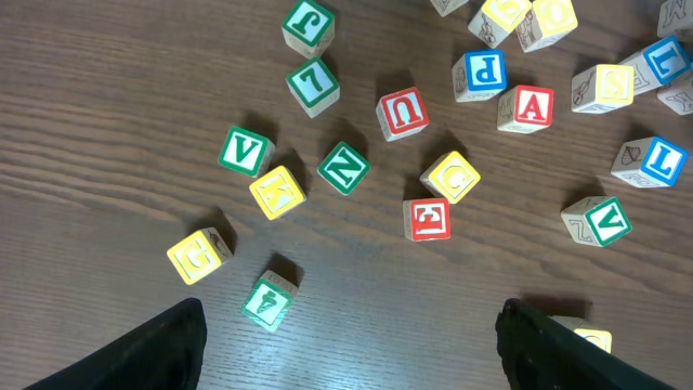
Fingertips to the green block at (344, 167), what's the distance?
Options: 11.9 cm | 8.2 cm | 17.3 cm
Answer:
17.3 cm
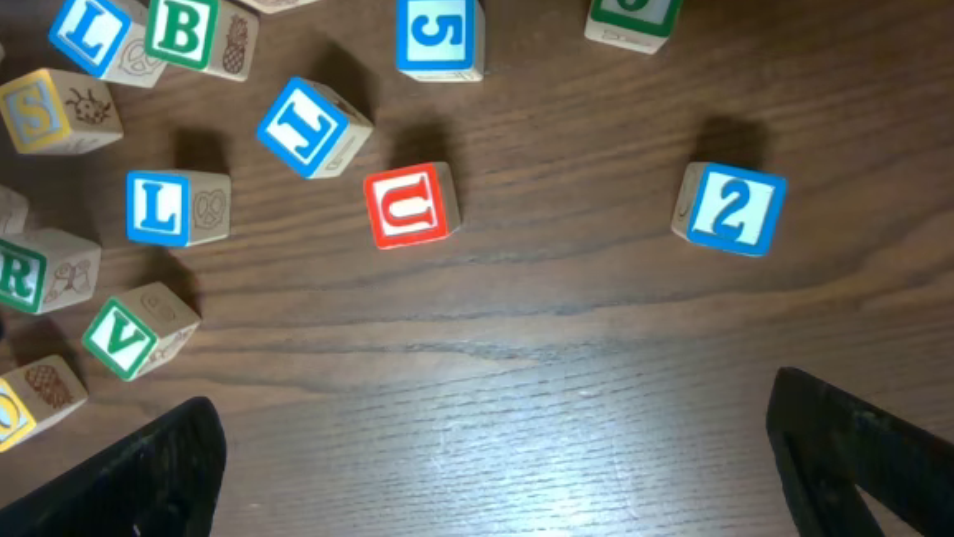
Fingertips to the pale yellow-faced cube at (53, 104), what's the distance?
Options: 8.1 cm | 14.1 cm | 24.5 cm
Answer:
24.5 cm
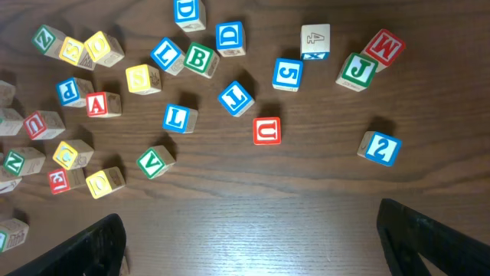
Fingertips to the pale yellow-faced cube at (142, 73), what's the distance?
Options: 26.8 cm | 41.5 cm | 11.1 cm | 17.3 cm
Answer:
26.8 cm
